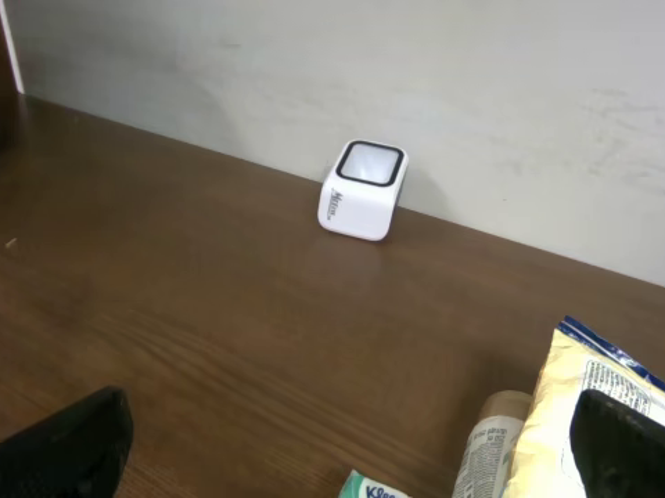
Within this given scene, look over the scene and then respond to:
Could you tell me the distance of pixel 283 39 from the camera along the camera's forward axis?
641mm

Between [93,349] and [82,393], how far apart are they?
4.4 centimetres

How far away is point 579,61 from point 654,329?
0.301 metres

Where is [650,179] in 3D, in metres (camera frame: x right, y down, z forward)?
(0.366, -0.081, 0.500)

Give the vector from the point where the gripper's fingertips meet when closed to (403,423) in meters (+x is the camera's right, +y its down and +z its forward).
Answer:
(0.046, 0.087, 0.216)

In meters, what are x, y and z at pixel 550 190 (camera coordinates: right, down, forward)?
(0.276, -0.074, 0.555)

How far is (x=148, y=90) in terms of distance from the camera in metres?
0.790

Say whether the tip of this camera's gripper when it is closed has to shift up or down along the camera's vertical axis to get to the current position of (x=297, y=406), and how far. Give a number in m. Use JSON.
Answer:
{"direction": "down", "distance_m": 0.075}

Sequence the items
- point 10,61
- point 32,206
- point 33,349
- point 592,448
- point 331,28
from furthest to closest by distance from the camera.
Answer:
1. point 10,61
2. point 331,28
3. point 32,206
4. point 33,349
5. point 592,448

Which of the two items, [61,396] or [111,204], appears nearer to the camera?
[61,396]

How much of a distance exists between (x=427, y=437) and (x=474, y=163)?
39.3 centimetres

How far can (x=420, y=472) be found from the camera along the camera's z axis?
279 millimetres

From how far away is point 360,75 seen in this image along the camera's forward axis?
0.609m

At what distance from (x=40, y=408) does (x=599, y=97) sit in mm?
592

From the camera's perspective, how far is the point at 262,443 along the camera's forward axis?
0.286 meters

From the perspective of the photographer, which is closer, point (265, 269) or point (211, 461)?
point (211, 461)

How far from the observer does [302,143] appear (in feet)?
2.277

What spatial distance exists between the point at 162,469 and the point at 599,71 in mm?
555

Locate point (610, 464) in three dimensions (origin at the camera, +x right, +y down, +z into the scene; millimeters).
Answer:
(51, 40, 80)

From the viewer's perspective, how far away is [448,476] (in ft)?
0.913

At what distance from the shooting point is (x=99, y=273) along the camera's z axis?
42.4 cm

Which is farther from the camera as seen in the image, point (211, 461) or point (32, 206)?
point (32, 206)

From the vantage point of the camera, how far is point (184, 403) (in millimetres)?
306

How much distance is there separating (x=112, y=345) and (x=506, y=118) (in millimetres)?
491

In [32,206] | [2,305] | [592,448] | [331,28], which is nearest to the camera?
[592,448]

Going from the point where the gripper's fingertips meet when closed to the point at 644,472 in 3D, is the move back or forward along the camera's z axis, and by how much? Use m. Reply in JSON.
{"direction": "back", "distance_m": 0.024}

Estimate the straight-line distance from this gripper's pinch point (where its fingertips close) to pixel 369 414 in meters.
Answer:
0.236
